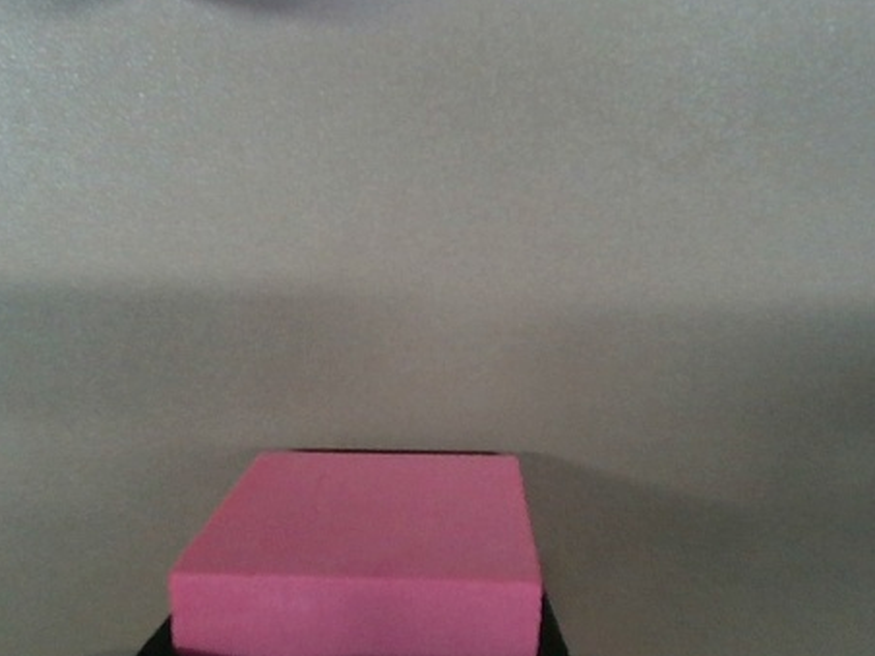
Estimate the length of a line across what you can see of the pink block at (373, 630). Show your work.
Actual span ~ 5.8 cm
Edges: (175, 630), (537, 630)
Apparent span = 537 - 175 = 362 px
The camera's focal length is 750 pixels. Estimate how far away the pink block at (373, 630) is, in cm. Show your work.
Distance from the camera = focal length * actual span / apparent span = 750 * 5.8 / 362 = 12.0 cm
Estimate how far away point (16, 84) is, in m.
0.17
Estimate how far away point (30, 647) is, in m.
0.20
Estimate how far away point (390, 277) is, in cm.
17.4
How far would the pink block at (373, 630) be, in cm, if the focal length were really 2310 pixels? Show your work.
Distance from the camera = focal length * actual span / apparent span = 2310 * 5.8 / 362 = 37.0 cm
